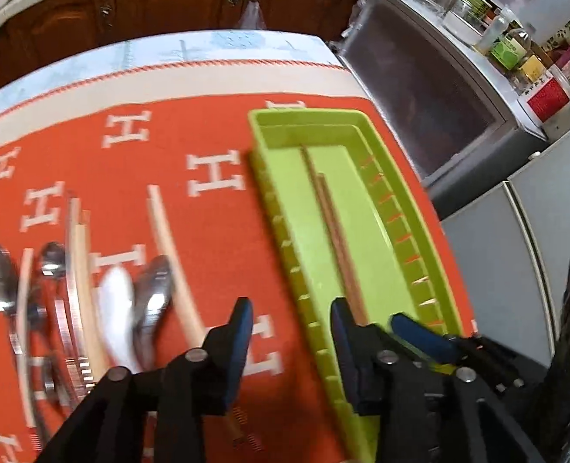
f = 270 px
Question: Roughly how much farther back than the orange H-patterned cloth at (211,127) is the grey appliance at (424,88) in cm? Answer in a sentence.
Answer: Depth-wise, the grey appliance at (424,88) exceeds the orange H-patterned cloth at (211,127) by 28.5 centimetres.

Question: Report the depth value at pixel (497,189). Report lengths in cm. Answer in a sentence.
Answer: Seen from the camera, pixel (497,189) lies at a depth of 42.7 centimetres.

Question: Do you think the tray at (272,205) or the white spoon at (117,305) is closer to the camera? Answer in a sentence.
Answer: The tray at (272,205) and the white spoon at (117,305) differ in depth, and the closer of them is the white spoon.

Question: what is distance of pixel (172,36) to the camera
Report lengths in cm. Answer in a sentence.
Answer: In camera coordinates, pixel (172,36) has a depth of 30.8 centimetres.

